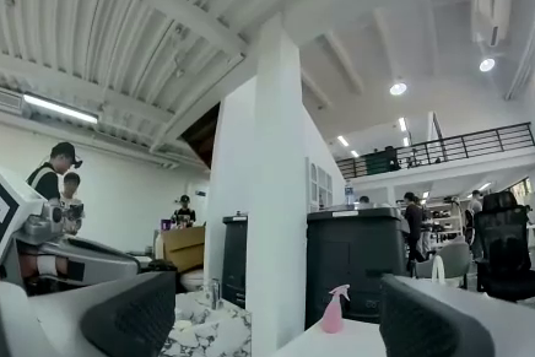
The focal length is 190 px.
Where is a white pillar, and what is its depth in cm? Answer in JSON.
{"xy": [277, 163], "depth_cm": 90.9}
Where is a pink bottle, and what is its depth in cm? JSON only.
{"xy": [331, 322], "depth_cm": 66.4}
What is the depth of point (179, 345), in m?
0.532
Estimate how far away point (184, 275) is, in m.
1.687
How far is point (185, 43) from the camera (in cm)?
145.0
